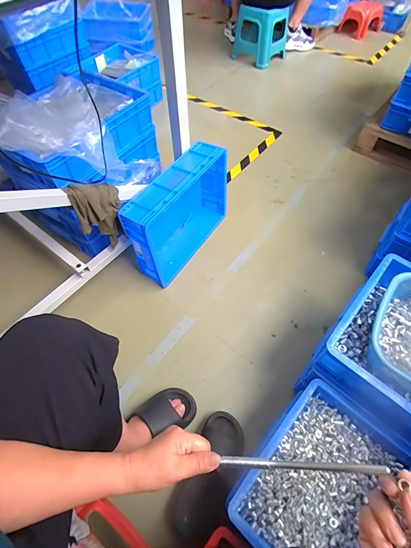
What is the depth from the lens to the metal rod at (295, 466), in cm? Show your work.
Edges: (220, 460), (390, 472)
Actual size parallel to the image plane: about 19.5 cm
Apparent size = sqrt((390 - 220)^2 + (472 - 460)^2) = 170 px
Focal length: about 290 px
Depth = focal length * actual size / apparent size = 290 * 19.5 / 170 = 33.3 cm
